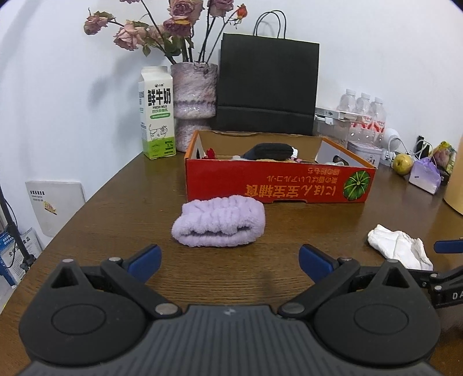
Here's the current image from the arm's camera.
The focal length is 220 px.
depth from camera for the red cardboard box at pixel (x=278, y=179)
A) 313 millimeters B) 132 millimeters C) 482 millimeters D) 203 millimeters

A

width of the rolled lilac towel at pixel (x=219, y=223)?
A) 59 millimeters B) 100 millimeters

A

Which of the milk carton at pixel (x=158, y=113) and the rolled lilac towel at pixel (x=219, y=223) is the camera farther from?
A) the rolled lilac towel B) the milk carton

B

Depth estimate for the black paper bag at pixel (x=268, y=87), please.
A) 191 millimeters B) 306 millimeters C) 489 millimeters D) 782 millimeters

C

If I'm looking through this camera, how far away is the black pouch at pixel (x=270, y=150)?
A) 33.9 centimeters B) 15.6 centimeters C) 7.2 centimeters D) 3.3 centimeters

A

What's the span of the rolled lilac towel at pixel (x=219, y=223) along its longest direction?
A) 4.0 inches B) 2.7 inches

A

